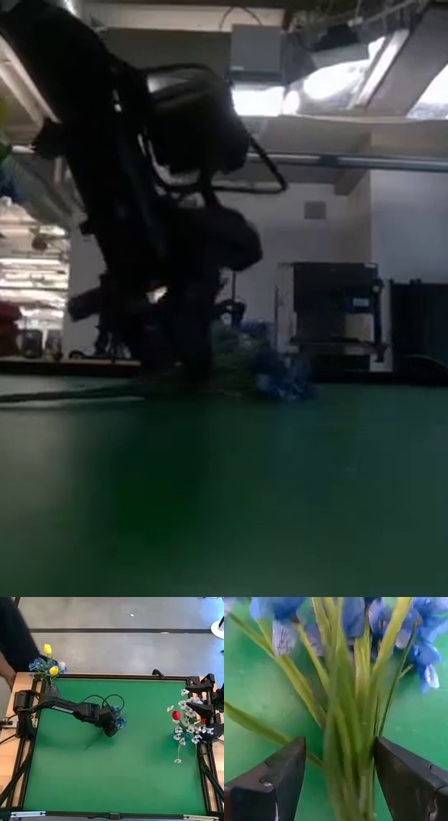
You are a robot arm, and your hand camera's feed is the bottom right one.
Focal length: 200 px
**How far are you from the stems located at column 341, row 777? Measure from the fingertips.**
Looks like 17 mm.

